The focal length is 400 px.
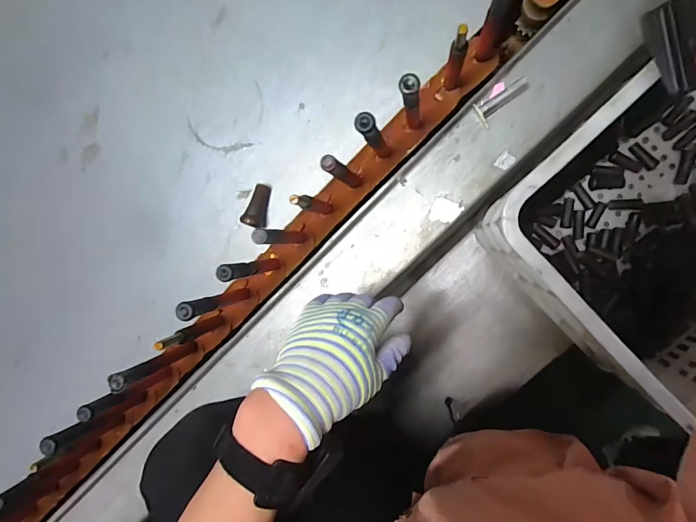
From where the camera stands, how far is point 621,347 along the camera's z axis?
1.204ft

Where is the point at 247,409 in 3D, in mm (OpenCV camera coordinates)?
(-75, 111, 304)

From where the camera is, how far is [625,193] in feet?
1.975

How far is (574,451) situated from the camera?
1.298 feet

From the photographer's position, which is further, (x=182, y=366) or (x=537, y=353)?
(x=537, y=353)

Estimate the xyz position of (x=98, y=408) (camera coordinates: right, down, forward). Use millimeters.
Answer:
(-264, 157, 443)

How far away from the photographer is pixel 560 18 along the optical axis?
46.7 cm

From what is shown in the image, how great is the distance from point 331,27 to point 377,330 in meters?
0.402

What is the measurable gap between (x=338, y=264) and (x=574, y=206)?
15.51 inches

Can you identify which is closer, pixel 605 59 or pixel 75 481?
pixel 605 59

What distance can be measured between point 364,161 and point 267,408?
0.317m

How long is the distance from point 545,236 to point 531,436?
1.033ft

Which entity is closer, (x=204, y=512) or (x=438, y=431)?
(x=204, y=512)

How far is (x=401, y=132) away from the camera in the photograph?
48.7cm

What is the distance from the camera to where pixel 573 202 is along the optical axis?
2.014 feet

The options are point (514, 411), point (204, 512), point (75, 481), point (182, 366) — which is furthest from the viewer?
point (514, 411)

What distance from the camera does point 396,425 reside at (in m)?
0.738

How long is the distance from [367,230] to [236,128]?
0.750ft

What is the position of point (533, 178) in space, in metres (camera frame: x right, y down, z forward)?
(0.182, -0.081, 0.380)

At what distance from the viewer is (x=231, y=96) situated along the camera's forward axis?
55.5 cm

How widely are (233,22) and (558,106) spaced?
44.0cm

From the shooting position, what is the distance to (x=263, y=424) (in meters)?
0.294

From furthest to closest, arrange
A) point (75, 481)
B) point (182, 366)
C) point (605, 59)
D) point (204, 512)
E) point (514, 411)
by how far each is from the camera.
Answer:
point (514, 411)
point (75, 481)
point (182, 366)
point (605, 59)
point (204, 512)
